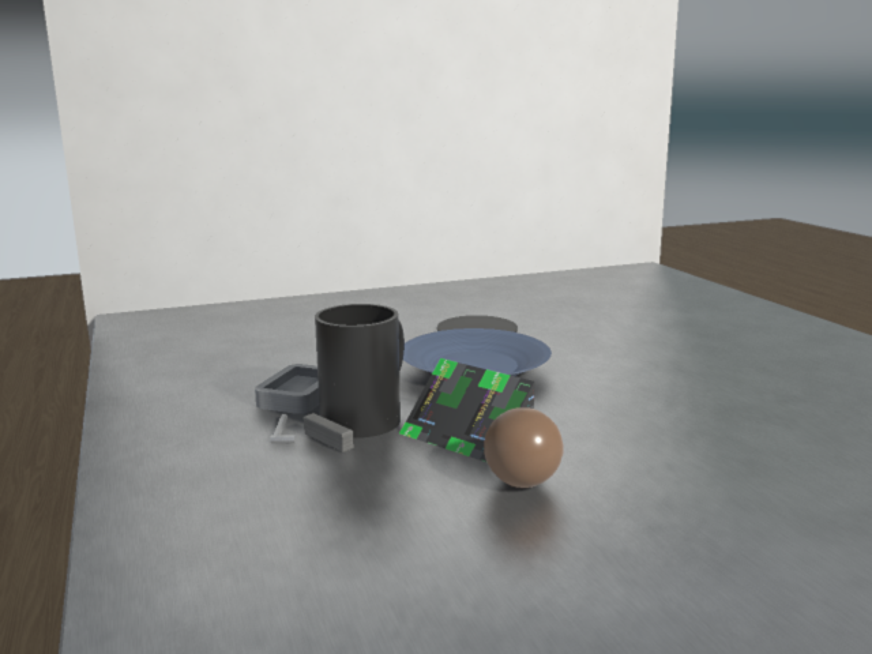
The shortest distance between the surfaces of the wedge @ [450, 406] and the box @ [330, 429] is 5cm.
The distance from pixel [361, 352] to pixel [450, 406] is 9cm.
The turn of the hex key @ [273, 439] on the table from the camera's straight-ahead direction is 1 deg.
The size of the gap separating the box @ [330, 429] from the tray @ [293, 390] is 4cm.
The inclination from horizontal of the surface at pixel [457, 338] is 25 deg.
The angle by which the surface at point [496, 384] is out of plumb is 48 deg.
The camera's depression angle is 17 deg.
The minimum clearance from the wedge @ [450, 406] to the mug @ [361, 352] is 1cm.
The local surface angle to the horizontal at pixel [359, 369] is 90 deg.
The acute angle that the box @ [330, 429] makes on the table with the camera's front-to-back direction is 45 deg.
